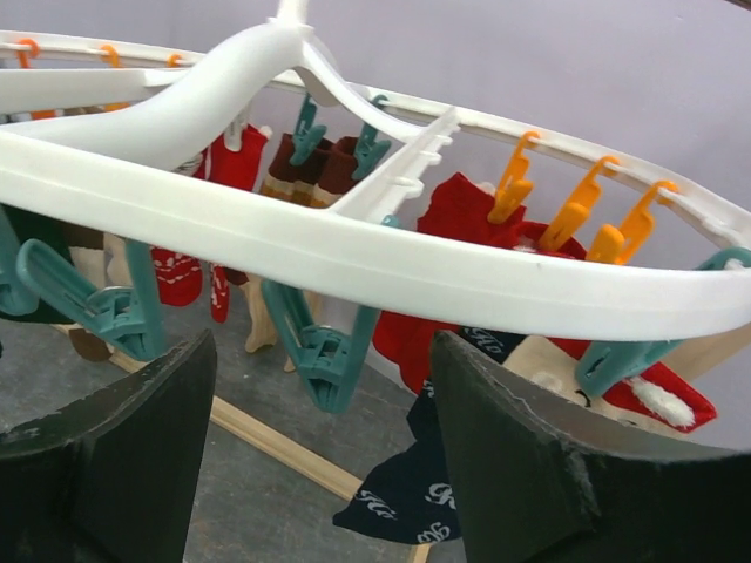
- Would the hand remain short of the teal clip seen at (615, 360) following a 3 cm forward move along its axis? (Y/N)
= N
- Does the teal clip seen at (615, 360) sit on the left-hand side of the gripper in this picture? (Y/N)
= N
